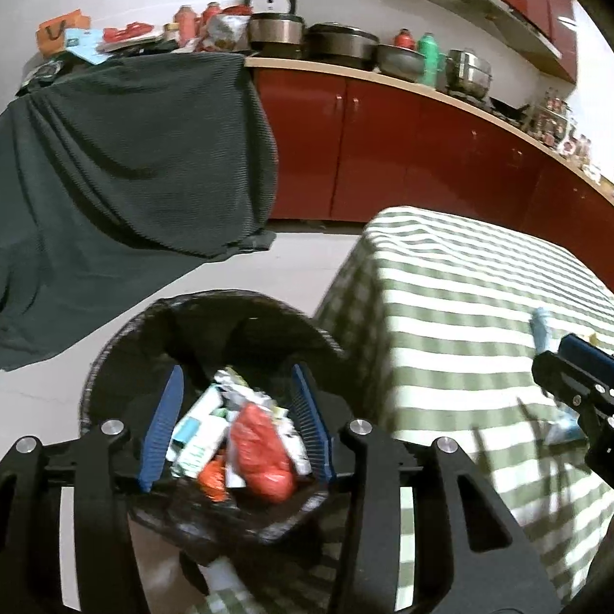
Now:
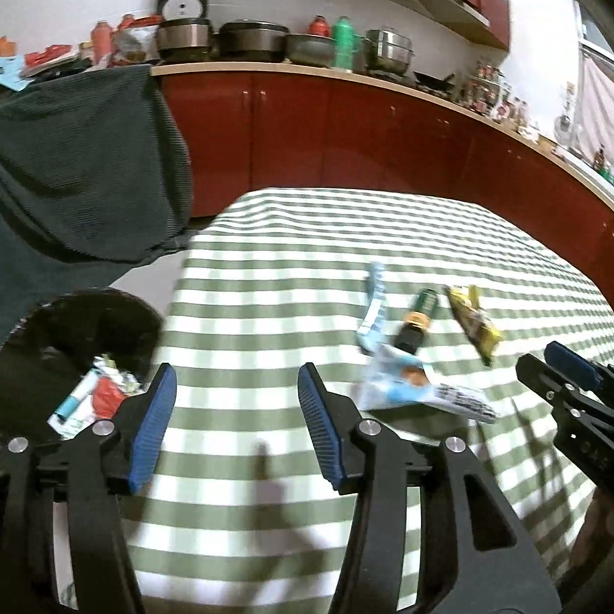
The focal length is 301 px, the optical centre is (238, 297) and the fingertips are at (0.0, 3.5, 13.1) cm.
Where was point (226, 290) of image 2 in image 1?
[436, 322]
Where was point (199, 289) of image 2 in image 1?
[412, 317]
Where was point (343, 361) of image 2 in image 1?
[536, 401]
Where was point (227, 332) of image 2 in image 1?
[451, 369]
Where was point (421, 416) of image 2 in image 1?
[574, 448]
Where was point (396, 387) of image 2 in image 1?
[571, 425]
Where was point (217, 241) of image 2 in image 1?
[404, 262]
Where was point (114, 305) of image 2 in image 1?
[261, 314]
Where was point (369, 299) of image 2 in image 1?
[538, 342]
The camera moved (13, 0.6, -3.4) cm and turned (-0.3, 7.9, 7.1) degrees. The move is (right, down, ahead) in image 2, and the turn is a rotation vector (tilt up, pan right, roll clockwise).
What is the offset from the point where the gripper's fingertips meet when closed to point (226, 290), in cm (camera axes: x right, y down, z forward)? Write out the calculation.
Match in image 1: (436, 322)
Lens distortion: too large to triangulate
Depth by eye: about 23.8 cm
Right of the camera = (x - centre x) * depth / focal length = (226 - 238) * 23.8 / 301 = -0.9 cm
Down from the camera = (y - centre y) * depth / focal length = (290 - 297) * 23.8 / 301 = -0.6 cm
From the fingertips = (right, down, depth) - fingertips = (-0.9, -0.6, 23.8) - (0.0, 3.5, 13.1) = (-0.9, -4.1, 10.7) cm
Between the fingers? no
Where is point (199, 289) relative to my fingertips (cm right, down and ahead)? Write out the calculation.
Match in image 1: (412, 317)
Lens distortion: too large to triangulate
Depth by eye: about 23.9 cm
Right of the camera = (x - centre x) * depth / focal length = (199 - 238) * 23.9 / 301 = -3.1 cm
Down from the camera = (y - centre y) * depth / focal length = (289 - 297) * 23.9 / 301 = -0.6 cm
From the fingertips = (right, down, depth) - fingertips = (-3.1, -0.6, 23.9) - (0.0, 3.5, 13.1) = (-3.1, -4.1, 10.8) cm
Between the fingers? no
